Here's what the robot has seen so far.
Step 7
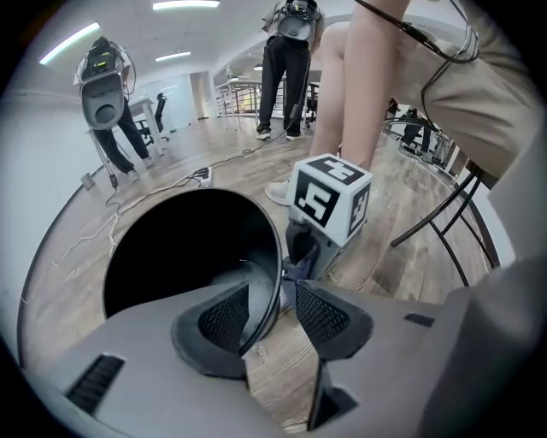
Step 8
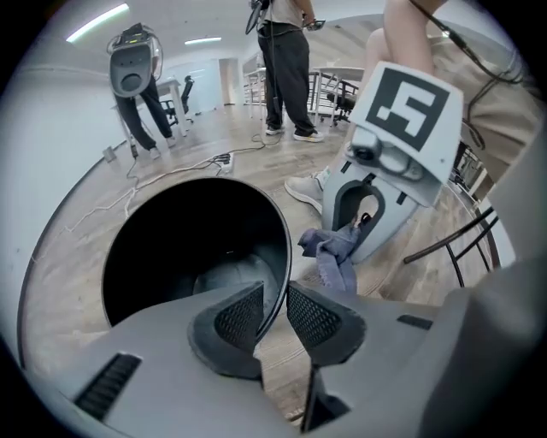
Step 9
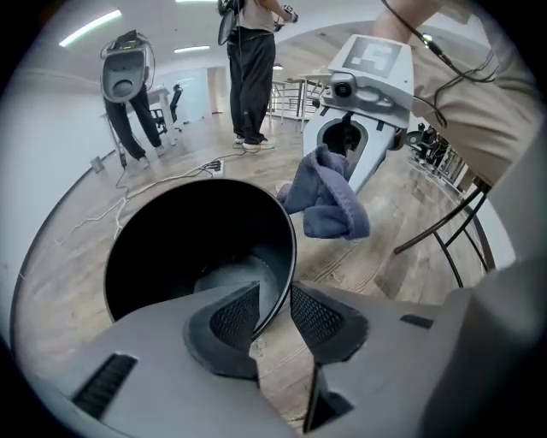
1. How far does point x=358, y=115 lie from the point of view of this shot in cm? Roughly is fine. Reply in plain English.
Somewhere near 10 centimetres.
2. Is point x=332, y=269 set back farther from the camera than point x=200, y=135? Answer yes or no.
No
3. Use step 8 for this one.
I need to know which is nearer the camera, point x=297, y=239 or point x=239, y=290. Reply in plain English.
Point x=239, y=290 sits closer.
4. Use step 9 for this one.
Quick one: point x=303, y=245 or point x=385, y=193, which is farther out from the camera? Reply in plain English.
Probably point x=385, y=193.
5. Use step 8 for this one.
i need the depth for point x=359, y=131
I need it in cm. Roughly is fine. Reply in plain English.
Point x=359, y=131 sits about 9 centimetres away.
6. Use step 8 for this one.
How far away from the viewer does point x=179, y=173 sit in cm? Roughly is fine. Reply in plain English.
Roughly 69 centimetres from the viewpoint.
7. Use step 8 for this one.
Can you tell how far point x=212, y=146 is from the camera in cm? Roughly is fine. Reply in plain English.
The camera is 97 centimetres from point x=212, y=146.
